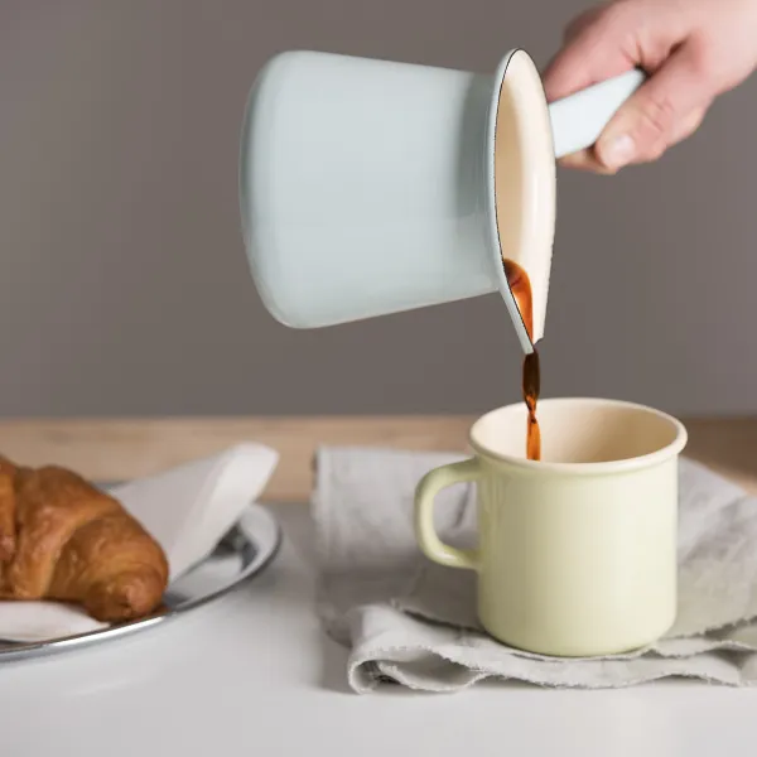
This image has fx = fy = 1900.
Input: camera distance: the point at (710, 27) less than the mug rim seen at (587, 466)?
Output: no
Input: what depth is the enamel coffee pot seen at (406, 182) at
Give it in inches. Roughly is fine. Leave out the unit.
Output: 26
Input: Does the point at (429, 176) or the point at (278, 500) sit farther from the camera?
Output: point at (278, 500)
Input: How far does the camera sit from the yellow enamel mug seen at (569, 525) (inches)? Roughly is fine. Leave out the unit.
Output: 29
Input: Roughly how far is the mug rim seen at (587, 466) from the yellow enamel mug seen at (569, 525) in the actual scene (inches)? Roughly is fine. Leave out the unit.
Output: 1
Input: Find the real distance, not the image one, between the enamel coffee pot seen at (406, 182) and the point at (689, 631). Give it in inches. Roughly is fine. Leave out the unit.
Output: 9
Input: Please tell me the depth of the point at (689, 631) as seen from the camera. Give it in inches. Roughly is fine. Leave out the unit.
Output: 30
